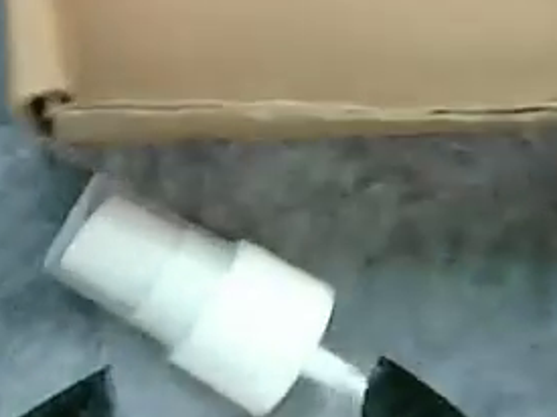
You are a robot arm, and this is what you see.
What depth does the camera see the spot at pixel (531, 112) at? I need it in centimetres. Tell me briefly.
The depth is 11.8 centimetres.
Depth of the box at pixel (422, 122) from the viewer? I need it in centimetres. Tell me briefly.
11.8 centimetres, roughly.
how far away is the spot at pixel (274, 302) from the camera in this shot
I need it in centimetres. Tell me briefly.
I'd say 13.5 centimetres.
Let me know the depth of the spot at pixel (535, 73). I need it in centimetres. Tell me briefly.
Its depth is about 16.1 centimetres.
